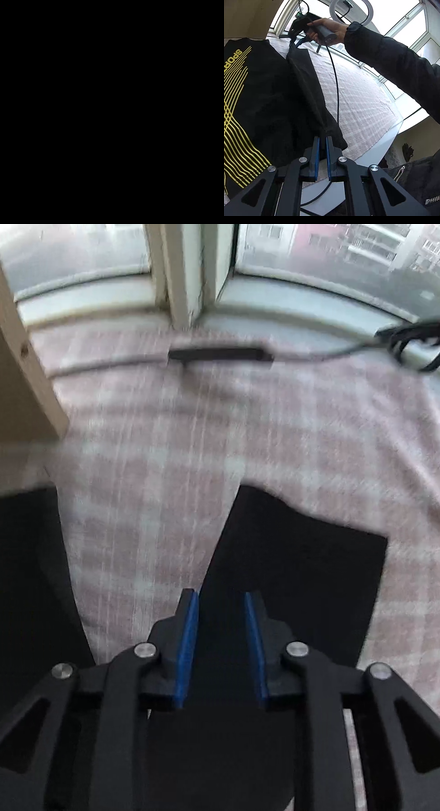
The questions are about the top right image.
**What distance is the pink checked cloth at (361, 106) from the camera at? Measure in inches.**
Approximately 17.3 inches.

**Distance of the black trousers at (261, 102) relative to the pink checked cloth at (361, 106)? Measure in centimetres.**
About 38.4 centimetres apart.

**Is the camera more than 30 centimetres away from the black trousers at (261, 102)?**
no

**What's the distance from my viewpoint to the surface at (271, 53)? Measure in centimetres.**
About 25.2 centimetres from the camera.

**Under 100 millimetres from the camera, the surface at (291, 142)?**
no

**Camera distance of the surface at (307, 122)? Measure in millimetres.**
Looks like 203 millimetres.

